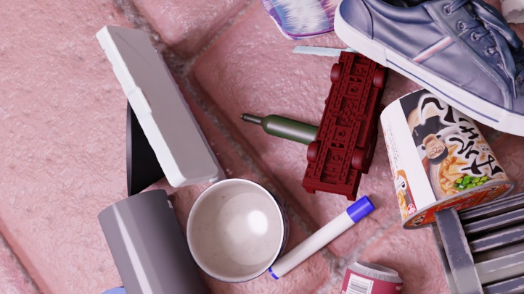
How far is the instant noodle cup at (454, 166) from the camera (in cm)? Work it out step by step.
Edges: (414, 91), (458, 209)
Actual size ≈ 13.4 cm
Apparent size = √((458 − 414)² + (209 − 91)²) = 126 px
Focal length ≈ 670 px
Depth = focal length × actual size / apparent size = 670 × 13.4 / 126 = 71.3 cm
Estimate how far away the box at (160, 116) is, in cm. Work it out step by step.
Edges: (120, 26), (198, 184)
Actual size ≈ 20.2 cm
Apparent size = √((198 − 120)² + (184 − 26)²) = 176 px
Depth = focal length × actual size / apparent size = 670 × 20.2 / 176 = 76.9 cm
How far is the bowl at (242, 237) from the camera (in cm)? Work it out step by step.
Edges: (236, 178), (236, 282)
Actual size ≈ 12.0 cm
Apparent size = 282 − 178 = 104 px
Depth = focal length × actual size / apparent size = 670 × 12.0 / 104 = 77.3 cm
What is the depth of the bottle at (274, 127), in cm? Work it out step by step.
Edges: (240, 116), (316, 137)
Actual size ≈ 9.3 cm
Apparent size = √((316 − 240)² + (137 − 116)²) = 79 px
Depth = focal length × actual size / apparent size = 670 × 9.3 / 79 = 78.9 cm
